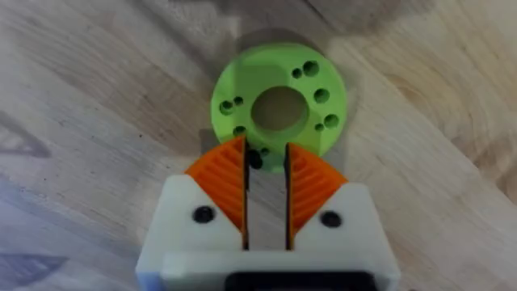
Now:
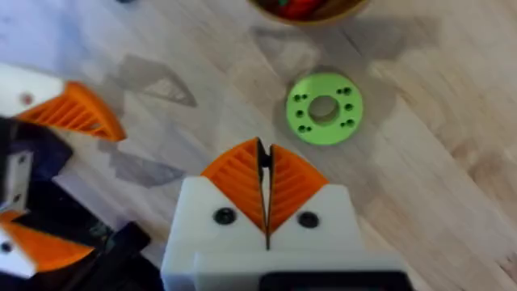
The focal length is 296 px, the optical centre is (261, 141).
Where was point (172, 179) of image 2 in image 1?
[47, 271]
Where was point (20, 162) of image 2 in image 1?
out of view
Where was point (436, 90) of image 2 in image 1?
[452, 71]
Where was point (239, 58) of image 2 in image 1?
[104, 58]
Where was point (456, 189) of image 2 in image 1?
[481, 208]
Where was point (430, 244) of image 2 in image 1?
[446, 280]
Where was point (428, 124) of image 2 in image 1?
[441, 126]
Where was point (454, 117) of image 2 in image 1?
[479, 109]
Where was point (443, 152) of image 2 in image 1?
[462, 162]
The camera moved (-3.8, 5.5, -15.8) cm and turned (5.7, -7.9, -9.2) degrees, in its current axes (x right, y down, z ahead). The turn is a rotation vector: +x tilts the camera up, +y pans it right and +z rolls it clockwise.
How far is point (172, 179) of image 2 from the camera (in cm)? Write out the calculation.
Match in image 1: (47, 271)
Lens distortion: small
With the camera's turn undone = (47, 271) rotated by (-5.7, 7.9, 9.2) degrees = (78, 262)
Disparity in x = 78 - 172 = -94 px
Pixels from centre = 78 - 261 = -183 px
Depth = (focal length * move right - pixels from centre * move ahead) / disparity = (296 * (-3.8) - (-183) * (-15.8)) / (-94) = (-1124.8 - 2891.4) / (-94) = -4016.2 / (-94) = 42.7 cm
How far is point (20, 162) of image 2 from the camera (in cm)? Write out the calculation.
Match in image 1: out of view, so can't triangulate
Depth by eye ≈ 27.5 cm
